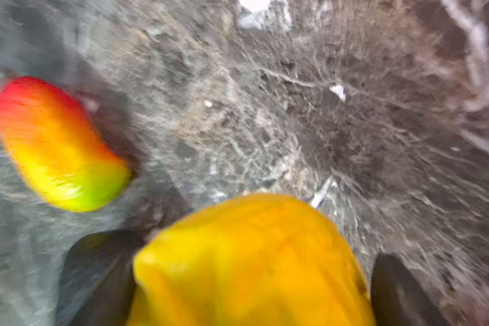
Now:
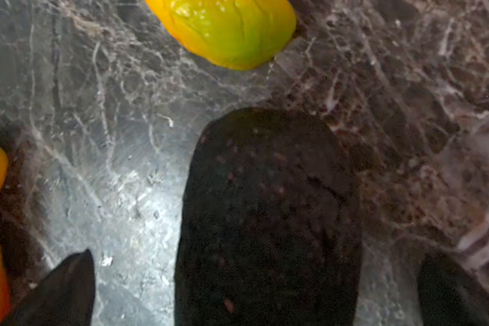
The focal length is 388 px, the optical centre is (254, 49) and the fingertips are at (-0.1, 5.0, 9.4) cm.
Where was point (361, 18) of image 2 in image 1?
[167, 161]
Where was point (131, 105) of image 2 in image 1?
[41, 244]
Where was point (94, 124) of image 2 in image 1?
[18, 262]
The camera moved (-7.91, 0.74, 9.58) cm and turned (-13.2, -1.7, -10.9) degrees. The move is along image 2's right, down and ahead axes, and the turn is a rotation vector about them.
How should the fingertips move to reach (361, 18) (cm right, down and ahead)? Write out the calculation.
In image 1: (167, 161)
Lens distortion: small
With the camera's turn undone = (167, 161) rotated by (13.2, 1.7, 10.9) degrees = (171, 52)
Shift in x = 171 - 361 = -190 px
Pixels from centre = 171 - 254 = -83 px
Depth = (focal length * move right - pixels from centre * move ahead) / shift = (388 * (-7.91) - (-83) * 9.58) / (-190) = (-3069.08 - (-795.14)) / (-190) = -2273.94 / (-190) = 12.0 cm
Right of the camera = (x - centre x) * depth / focal length = (361 - 254) * 12.0 / 388 = 3.3 cm
Down from the camera = (y - centre y) * depth / focal length = (18 - 49) * 12.0 / 388 = -1.0 cm
Offset = (right, down, depth) - fingertips = (3.3, -1.0, 12.0) - (-0.1, 5.0, 9.4) = (3.4, -6.0, 2.6) cm
Between the fingers? no
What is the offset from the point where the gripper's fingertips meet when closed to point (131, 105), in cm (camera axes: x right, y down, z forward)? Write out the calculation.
In image 1: (41, 244)
Lens distortion: small
With the camera's turn undone = (41, 244) rotated by (13.2, 1.7, 10.9) degrees = (48, 103)
Shift in x = 48 - 131 = -83 px
Pixels from centre = 48 - 254 = -206 px
Depth = (focal length * move right - pixels from centre * move ahead) / shift = (388 * (-7.91) - (-206) * 9.58) / (-83) = (-3069.08 - (-1973.48)) / (-83) = -1095.6 / (-83) = 13.2 cm
Right of the camera = (x - centre x) * depth / focal length = (131 - 254) * 13.2 / 388 = -4.2 cm
Down from the camera = (y - centre y) * depth / focal length = (105 - 49) * 13.2 / 388 = 1.9 cm
Offset = (right, down, depth) - fingertips = (-4.2, 1.9, 13.2) - (-0.1, 5.0, 9.4) = (-4.1, -3.1, 3.8) cm
Between the fingers? no
